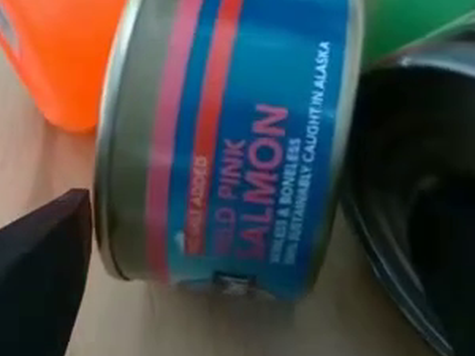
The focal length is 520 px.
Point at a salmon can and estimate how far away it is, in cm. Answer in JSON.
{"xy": [220, 135], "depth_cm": 9.0}
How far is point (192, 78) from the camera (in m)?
0.09
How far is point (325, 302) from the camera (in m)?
0.14
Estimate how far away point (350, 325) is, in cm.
13.3
